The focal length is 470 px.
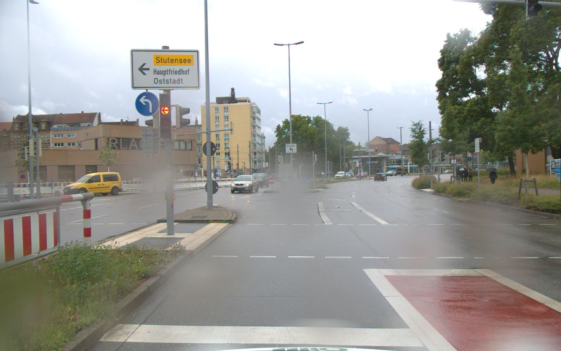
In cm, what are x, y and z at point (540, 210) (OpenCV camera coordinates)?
(974, 139, 1801)

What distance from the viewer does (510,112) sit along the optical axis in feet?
70.1

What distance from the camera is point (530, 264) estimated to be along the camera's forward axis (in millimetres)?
8002

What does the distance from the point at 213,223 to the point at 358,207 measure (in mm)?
9404

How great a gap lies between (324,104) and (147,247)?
67.3m

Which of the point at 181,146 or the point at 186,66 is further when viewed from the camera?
the point at 181,146

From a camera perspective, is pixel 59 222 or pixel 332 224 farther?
pixel 332 224

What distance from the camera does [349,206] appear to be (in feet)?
73.0

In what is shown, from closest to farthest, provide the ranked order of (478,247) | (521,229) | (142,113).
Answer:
(478,247)
(142,113)
(521,229)

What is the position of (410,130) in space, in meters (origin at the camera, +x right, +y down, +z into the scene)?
(13.90, -4.44, 52.49)

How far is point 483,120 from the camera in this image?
147 feet

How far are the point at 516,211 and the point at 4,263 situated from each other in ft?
59.3

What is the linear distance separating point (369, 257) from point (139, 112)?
8.51 metres

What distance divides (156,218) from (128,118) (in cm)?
579

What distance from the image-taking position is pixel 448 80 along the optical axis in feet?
163

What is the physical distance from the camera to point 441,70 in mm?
54305

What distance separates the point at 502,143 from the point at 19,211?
2002cm

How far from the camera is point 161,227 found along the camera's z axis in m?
13.7

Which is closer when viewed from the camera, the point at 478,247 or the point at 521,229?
the point at 478,247

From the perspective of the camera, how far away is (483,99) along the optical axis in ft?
152

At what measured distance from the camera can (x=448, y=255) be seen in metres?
9.11

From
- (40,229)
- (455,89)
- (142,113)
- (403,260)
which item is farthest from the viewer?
(455,89)

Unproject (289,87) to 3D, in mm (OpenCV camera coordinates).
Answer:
(336, -6976, 40476)
